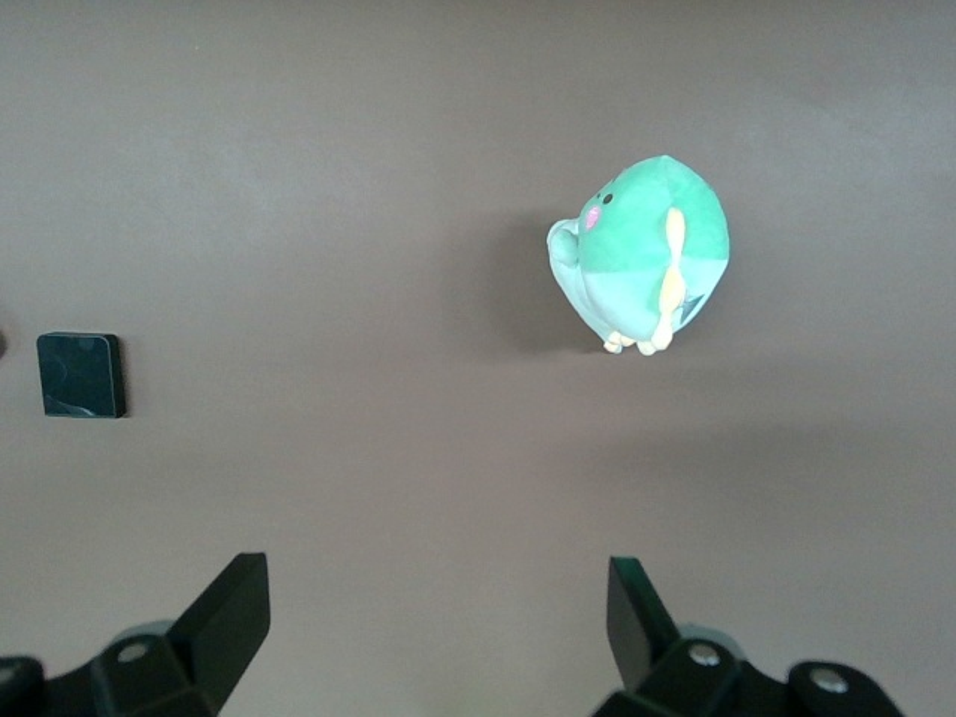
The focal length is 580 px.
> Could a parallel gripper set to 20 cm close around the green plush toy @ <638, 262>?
Yes
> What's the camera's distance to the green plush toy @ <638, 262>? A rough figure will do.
Maybe 38 cm.
